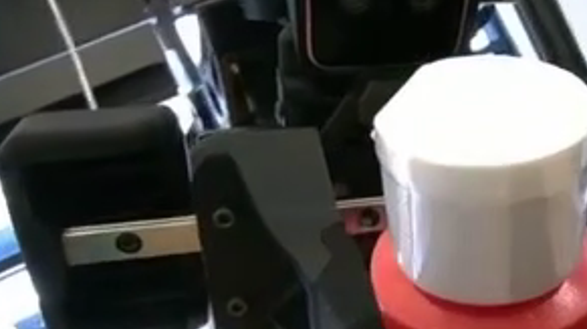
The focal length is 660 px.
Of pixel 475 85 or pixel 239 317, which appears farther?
pixel 239 317

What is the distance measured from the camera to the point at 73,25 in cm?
333.4

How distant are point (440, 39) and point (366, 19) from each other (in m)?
0.023

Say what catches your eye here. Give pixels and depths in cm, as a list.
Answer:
- cap (489, 182): 7.2 cm

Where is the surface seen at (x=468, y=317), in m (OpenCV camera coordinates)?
(0.023, 0.020, 0.081)

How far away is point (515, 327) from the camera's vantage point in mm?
79

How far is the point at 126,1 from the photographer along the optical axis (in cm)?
336.4

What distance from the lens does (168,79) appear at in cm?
333.9

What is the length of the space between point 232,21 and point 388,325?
0.199 m

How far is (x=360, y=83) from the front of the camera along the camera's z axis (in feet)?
0.636

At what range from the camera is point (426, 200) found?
0.251 ft

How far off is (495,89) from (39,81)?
11.154 ft

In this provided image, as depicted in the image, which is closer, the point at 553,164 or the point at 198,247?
the point at 553,164

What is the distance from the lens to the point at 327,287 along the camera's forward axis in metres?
0.130

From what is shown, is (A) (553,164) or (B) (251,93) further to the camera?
(B) (251,93)

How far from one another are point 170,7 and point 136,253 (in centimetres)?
332.8

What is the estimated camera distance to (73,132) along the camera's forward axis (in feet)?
0.561

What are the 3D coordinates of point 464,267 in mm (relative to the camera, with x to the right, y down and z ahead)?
(21, 13, 78)
